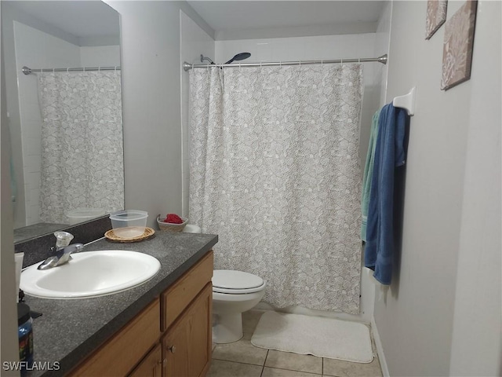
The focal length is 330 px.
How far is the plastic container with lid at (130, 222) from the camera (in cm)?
164.8
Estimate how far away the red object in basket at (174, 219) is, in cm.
208.8
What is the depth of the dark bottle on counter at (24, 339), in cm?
62.6
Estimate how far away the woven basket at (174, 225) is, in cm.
204.3
